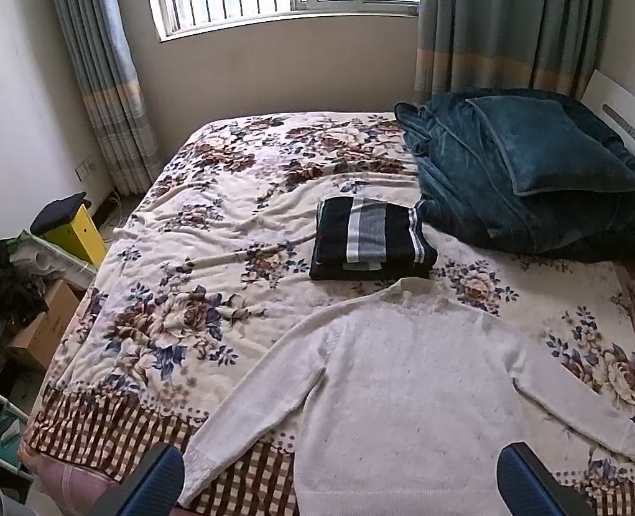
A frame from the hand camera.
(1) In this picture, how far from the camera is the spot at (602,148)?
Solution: 94.2 cm
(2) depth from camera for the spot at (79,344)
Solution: 92.9 cm
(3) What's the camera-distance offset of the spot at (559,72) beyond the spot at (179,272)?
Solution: 45.7 cm
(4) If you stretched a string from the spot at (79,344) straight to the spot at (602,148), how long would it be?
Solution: 168.9 cm
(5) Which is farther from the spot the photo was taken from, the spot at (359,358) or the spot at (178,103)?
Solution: the spot at (178,103)
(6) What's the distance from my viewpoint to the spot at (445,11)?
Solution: 148.3 cm
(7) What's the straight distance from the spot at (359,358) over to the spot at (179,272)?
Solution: 59.8 cm
